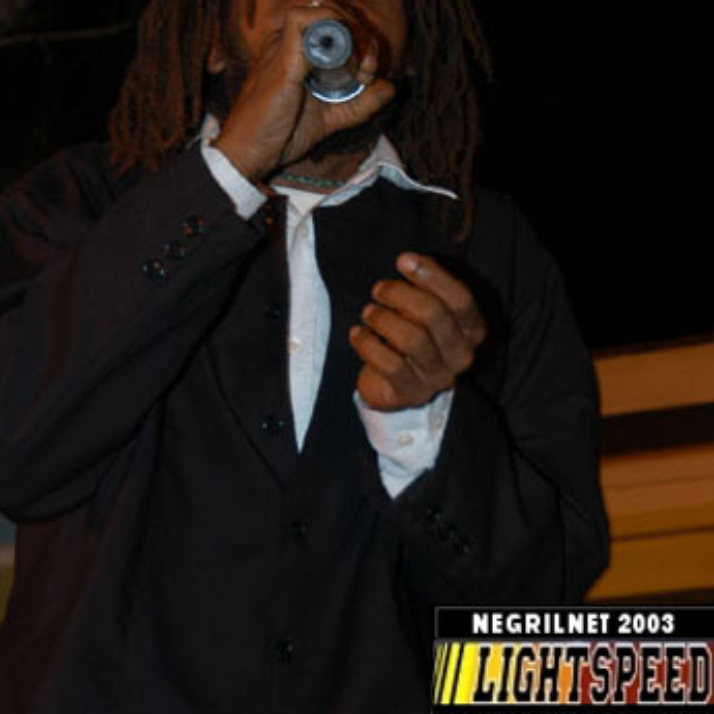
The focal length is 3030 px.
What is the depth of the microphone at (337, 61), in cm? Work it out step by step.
Opposite edges: (322, 19), (340, 104)
Actual span parallel to the image plane ≈ 6.0 cm
Span in pixels = √((340 - 322)² + (104 - 19)²) = 87 px
Depth = focal length · actual span / span in pixels = 3030 · 6.0 / 87 = 209.0 cm
